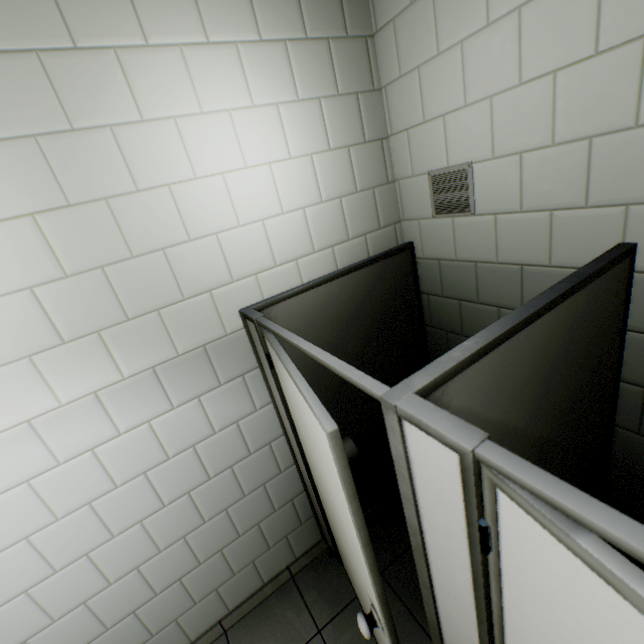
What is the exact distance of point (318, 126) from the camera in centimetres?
171

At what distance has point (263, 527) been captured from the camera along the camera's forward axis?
2.09 meters

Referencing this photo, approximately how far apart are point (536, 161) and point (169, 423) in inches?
81.6

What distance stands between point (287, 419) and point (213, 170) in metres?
1.29

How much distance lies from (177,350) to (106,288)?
41 cm

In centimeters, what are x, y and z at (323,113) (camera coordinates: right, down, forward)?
(1, -111, 170)

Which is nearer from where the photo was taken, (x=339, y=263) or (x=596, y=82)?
(x=596, y=82)

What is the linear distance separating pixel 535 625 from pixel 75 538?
1.89m

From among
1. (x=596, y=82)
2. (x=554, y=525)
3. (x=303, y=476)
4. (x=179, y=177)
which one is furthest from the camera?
(x=303, y=476)

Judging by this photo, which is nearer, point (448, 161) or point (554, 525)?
point (554, 525)

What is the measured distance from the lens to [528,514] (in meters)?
0.48

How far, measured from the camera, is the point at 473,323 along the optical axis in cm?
196

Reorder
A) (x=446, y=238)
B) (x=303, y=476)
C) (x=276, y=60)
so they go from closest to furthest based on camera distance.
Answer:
(x=276, y=60) → (x=446, y=238) → (x=303, y=476)

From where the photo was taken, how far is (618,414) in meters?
1.47

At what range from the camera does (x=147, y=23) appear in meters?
1.27

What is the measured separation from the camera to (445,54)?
1.48 meters

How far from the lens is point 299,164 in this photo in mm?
1697

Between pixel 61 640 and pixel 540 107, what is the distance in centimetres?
326

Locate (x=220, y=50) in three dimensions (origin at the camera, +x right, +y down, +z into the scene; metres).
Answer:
(-0.44, -1.19, 1.41)

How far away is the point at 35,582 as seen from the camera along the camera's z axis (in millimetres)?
1484

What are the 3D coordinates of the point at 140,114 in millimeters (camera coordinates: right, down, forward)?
(-741, -848, 1314)

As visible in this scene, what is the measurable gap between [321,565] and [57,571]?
1.58m

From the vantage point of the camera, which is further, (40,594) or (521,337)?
(40,594)
